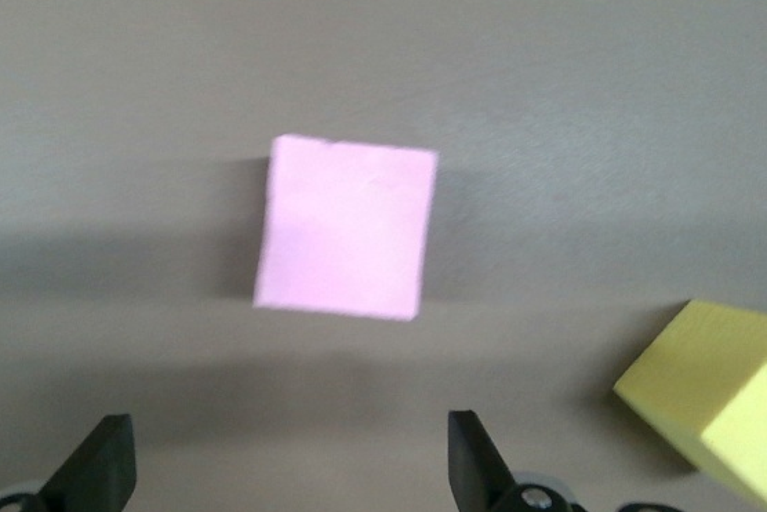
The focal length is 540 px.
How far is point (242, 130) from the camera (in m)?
0.255
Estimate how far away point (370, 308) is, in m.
0.199
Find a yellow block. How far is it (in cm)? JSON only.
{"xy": [698, 384], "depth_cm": 22.0}
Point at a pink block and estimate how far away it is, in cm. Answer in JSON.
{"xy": [348, 204], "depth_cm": 19.9}
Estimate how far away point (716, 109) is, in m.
0.262
